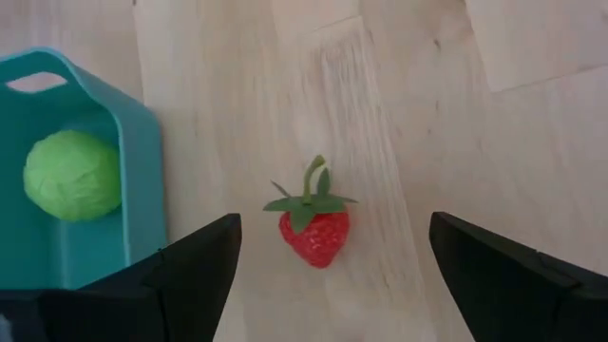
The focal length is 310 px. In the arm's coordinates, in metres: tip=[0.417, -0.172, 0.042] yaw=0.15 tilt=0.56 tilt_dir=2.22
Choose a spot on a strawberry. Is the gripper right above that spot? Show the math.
Strawberry: at (315, 228)
Going straight down, the gripper lands at: (347, 221)
Offset right in the image ~ -0.012 m
Offset up in the image ~ -0.003 m
Image right, in the arm's axes = (cos(yaw), sin(yaw)) = (cos(0.15), sin(0.15)) = (0.989, 0.149)
Image up, in the arm's axes = (-sin(yaw), cos(yaw)) = (-0.149, 0.989)
Move = offset right * image right + offset up * image up = -0.012 * (0.989, 0.149) + (-0.003) * (-0.149, 0.989) = (-0.011, -0.005) m
New position = tip + move = (0.417, -0.172) + (-0.011, -0.005) = (0.406, -0.177) m
Distance to move = sqrt((-0.011)**2 + (-0.005)**2) = 0.012 m
Lined up (within 0.02 m)? 0.012 < 0.02, so yes
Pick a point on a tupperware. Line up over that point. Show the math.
Tupperware: at (142, 180)
Going straight down, the gripper lands at: (347, 221)
Offset right in the image ~ -0.103 m
Offset up in the image ~ 0.020 m
Image right, in the arm's axes = (cos(yaw), sin(yaw)) = (cos(0.15), sin(0.15)) = (0.989, 0.149)
Image up, in the arm's axes = (-sin(yaw), cos(yaw)) = (-0.149, 0.989)
Move = offset right * image right + offset up * image up = -0.103 * (0.989, 0.149) + 0.020 * (-0.149, 0.989) = (-0.105, 0.004) m
New position = tip + move = (0.417, -0.172) + (-0.105, 0.004) = (0.312, -0.168) m
Distance to move = sqrt((-0.105)**2 + 0.004**2) = 0.105 m
Lined up before the move (within 0.02 m)? 0.105 >= 0.02, so no
